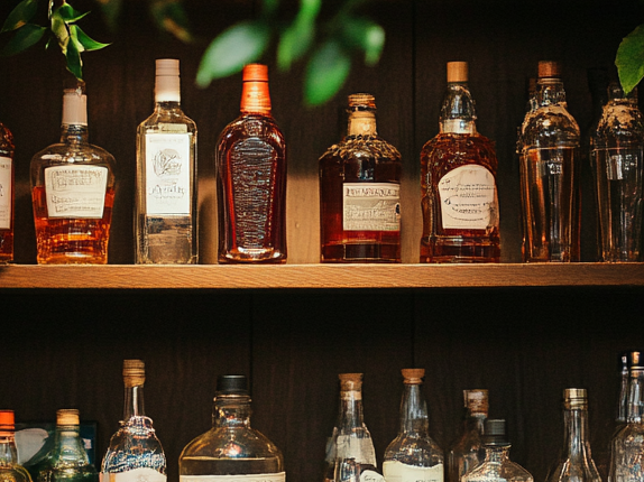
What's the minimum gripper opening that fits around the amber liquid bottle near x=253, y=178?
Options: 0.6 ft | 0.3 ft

0.3 ft

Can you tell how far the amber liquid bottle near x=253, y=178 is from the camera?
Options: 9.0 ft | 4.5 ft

9.0 ft

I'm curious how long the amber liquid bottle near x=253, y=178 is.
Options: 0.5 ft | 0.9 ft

0.9 ft

